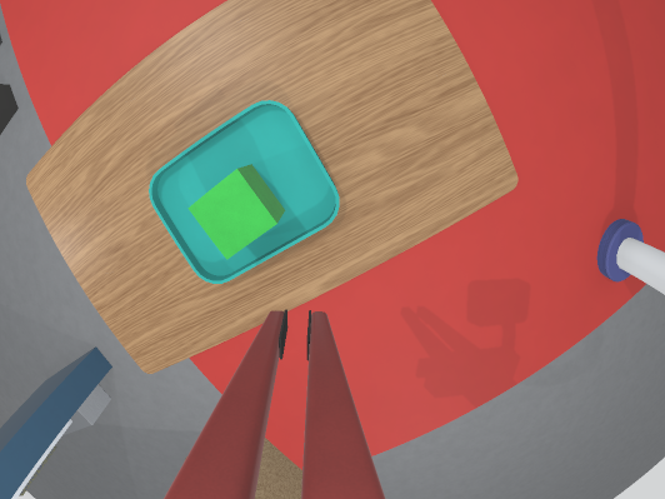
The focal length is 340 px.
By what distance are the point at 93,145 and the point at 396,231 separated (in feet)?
1.225

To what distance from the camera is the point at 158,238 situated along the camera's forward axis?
1.187ft

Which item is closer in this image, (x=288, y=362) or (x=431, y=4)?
(x=431, y=4)

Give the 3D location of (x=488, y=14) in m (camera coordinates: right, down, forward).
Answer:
(0.176, -0.260, 0.290)

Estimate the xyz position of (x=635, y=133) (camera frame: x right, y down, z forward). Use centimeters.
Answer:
(43.2, -15.7, 32.8)

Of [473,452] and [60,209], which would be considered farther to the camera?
[473,452]

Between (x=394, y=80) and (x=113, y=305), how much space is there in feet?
1.455

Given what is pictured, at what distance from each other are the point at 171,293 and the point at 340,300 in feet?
0.674

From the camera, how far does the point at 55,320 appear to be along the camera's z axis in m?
1.270

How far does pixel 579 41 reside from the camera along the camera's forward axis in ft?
0.963

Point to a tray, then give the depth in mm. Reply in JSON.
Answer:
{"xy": [276, 165], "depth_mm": 337}

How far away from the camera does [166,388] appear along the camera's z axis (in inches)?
54.01

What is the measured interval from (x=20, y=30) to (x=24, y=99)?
1.173 meters

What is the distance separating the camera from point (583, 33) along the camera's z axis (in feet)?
0.948

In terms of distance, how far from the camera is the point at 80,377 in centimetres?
113.0

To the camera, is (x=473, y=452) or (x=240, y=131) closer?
(x=240, y=131)

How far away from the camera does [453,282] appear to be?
1.268ft

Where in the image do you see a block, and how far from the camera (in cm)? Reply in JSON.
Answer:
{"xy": [238, 210], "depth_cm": 29.1}

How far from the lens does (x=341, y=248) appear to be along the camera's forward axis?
0.369 m
